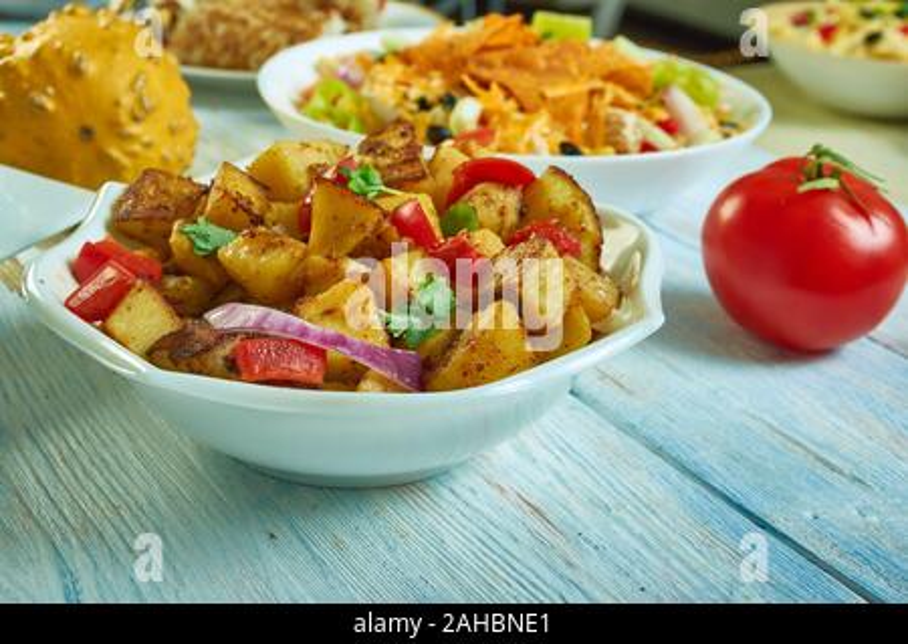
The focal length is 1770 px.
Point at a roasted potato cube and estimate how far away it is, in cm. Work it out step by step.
Pixel: (485, 352)
Edges: (430, 390), (521, 326)
Size in pixels = √((521 − 430)² + (390 − 326)²) = 111 px
True size ≈ 3.1 cm
Distance from the camera = focal length × true size ÷ size in pixels = 1770 × 3.1 ÷ 111 = 49.4 cm
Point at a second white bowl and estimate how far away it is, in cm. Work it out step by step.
Pixel: (590, 170)
Edges: (259, 77), (731, 162)
Size in pixels = √((731 − 259)² + (162 − 77)²) = 480 px
True size ≈ 20.8 cm
Distance from the camera = focal length × true size ÷ size in pixels = 1770 × 20.8 ÷ 480 = 76.7 cm
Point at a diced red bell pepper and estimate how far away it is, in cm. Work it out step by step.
Pixel: (279, 362)
Edges: (235, 356), (325, 366)
Size in pixels = √((325 − 235)² + (366 − 356)²) = 91 px
True size ≈ 2.5 cm
Distance from the camera = focal length × true size ÷ size in pixels = 1770 × 2.5 ÷ 91 = 48.6 cm
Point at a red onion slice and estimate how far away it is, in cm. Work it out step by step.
Pixel: (323, 340)
Edges: (208, 311), (420, 372)
Size in pixels = √((420 − 208)² + (372 − 311)²) = 221 px
True size ≈ 6.3 cm
Distance from the camera = focal length × true size ÷ size in pixels = 1770 × 6.3 ÷ 221 = 50.5 cm
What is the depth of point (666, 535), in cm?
52.8
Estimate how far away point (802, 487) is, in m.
0.558
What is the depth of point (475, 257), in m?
0.536
